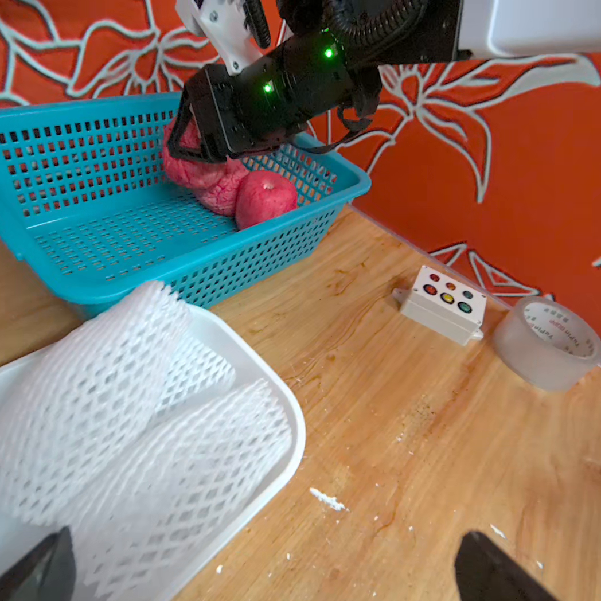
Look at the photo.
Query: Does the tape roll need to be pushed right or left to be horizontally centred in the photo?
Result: left
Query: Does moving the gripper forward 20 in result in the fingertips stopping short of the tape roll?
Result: no
